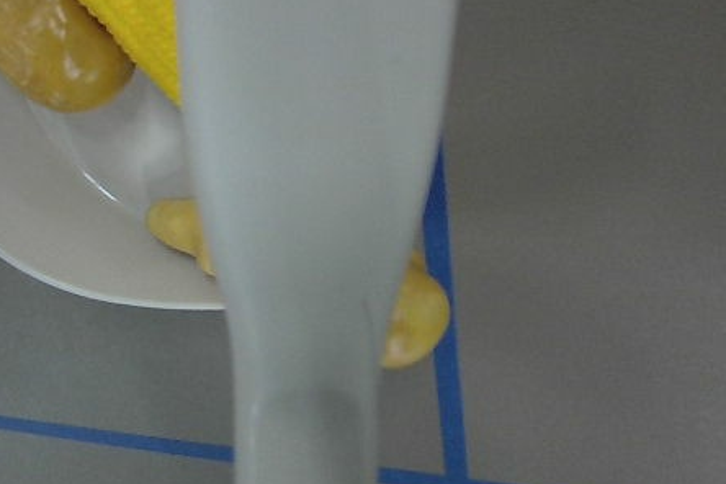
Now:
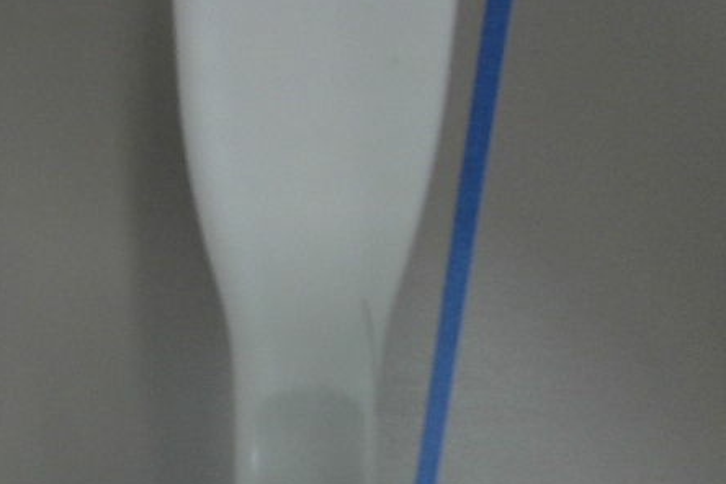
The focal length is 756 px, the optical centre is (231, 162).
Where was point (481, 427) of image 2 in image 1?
out of view
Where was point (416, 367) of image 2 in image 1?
out of view
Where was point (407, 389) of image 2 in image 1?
out of view
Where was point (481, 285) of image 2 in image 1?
out of view
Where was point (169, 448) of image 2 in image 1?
out of view
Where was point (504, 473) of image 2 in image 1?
out of view
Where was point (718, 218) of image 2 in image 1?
out of view
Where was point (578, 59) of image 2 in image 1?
out of view
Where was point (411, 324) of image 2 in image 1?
out of view
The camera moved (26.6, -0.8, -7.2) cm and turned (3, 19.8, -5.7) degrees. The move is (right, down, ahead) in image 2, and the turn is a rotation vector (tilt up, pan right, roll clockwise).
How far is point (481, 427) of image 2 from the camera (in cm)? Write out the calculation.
In image 1: out of view, so can't triangulate
Depth: about 35.9 cm
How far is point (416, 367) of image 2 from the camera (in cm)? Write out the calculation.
In image 1: out of view, so can't triangulate
Depth: about 35.3 cm
